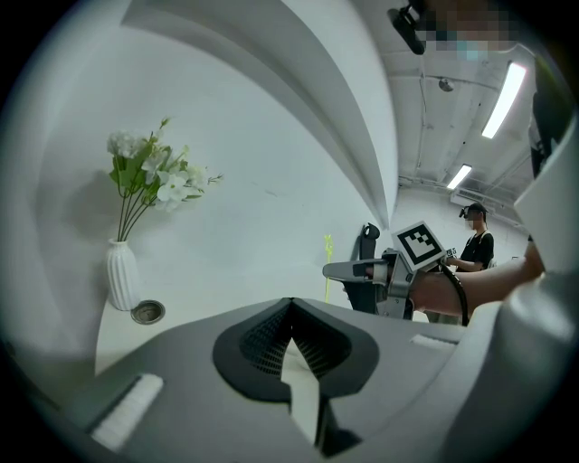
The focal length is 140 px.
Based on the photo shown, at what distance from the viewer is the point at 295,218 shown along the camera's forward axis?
1.765 ft

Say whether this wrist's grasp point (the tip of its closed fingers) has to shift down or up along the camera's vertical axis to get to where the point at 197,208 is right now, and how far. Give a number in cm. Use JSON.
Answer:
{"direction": "up", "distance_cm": 10.5}

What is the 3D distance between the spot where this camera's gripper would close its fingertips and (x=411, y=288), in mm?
156

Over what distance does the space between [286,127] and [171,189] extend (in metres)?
0.40

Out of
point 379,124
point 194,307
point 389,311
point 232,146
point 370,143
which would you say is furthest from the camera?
point 379,124

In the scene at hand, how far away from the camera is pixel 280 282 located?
0.56 m

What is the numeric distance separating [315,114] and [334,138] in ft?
0.61

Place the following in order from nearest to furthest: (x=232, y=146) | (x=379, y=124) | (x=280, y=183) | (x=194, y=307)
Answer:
(x=194, y=307)
(x=232, y=146)
(x=280, y=183)
(x=379, y=124)

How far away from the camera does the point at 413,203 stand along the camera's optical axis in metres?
3.49

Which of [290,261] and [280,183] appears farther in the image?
[290,261]

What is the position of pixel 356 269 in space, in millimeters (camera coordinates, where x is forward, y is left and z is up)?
(200, -107, -62)

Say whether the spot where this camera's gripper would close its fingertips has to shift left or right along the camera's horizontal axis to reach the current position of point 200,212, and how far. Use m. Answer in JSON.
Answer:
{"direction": "left", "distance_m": 0.214}

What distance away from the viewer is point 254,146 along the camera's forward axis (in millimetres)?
331

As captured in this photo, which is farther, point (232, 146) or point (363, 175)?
point (363, 175)

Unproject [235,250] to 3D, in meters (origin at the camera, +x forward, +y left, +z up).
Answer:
(0.377, 0.155, -0.055)

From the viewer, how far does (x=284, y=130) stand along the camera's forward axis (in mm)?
382

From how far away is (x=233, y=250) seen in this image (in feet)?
1.22

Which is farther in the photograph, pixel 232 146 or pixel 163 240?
pixel 232 146

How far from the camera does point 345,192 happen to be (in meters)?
0.84

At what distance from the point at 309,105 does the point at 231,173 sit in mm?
429

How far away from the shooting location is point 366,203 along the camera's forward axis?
4.425 feet

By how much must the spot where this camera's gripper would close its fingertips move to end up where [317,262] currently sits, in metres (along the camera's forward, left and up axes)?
(0.669, -0.154, -0.134)

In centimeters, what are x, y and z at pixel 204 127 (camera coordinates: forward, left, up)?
(22.9, 18.6, 22.7)

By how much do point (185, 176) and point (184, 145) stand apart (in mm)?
130

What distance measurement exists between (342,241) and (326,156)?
667mm

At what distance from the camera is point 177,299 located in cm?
22.7

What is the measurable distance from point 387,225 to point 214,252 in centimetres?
393.3
